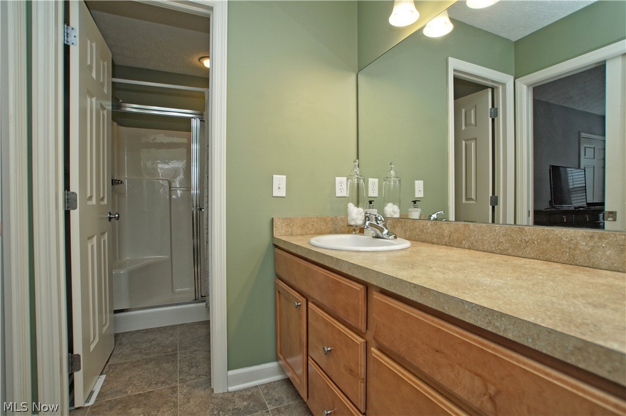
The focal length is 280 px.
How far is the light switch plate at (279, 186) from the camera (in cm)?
149.9
